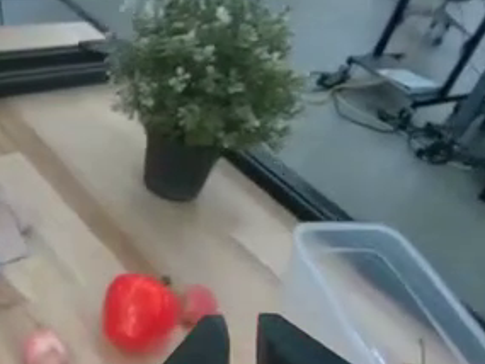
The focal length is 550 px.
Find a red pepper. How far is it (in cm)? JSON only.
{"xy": [140, 298], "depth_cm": 40.5}
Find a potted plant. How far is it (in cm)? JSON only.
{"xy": [205, 77], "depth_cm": 44.9}
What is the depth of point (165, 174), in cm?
56.2
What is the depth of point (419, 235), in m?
2.398
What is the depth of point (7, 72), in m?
0.666
